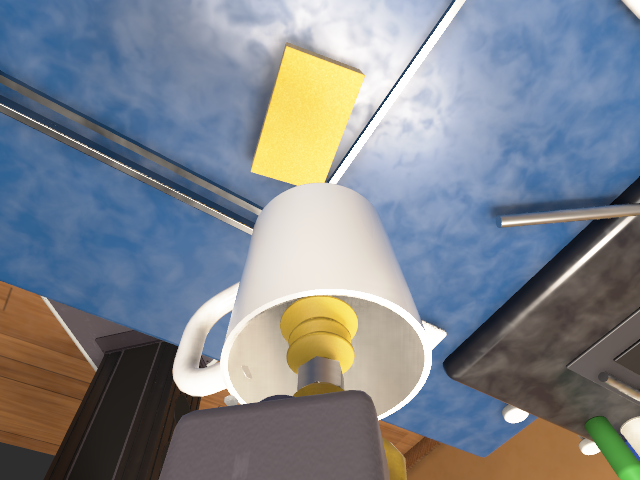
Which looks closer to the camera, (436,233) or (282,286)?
(282,286)

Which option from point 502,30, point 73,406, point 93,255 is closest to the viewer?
point 502,30

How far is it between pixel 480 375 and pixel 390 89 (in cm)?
46.0

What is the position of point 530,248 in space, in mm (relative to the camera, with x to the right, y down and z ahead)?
(287, 12, 568)

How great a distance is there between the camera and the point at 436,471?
84.84 inches

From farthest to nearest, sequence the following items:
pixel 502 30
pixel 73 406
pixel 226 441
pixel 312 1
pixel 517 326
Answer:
pixel 73 406, pixel 517 326, pixel 502 30, pixel 312 1, pixel 226 441

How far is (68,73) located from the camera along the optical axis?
0.414m

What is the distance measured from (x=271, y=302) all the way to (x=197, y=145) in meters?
0.375

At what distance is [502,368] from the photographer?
64.7 centimetres

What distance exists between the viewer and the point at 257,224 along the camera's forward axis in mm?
193

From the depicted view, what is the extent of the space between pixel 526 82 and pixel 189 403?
4.320 feet

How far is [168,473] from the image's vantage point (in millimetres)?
58

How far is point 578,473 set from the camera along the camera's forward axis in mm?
1592

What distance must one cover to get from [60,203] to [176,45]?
0.232 meters

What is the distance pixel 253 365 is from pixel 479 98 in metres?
0.407

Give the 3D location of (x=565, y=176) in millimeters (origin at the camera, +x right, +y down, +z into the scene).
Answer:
(303, -78, 515)

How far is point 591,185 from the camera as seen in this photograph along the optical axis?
52.5 cm

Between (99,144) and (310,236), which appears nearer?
(310,236)

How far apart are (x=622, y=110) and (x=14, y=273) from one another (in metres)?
0.759

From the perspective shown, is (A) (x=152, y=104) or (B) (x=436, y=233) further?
(B) (x=436, y=233)

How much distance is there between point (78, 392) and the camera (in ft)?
6.304

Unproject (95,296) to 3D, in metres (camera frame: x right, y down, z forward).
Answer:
(-0.299, 0.075, 0.556)

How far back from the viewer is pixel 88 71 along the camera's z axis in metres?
0.415
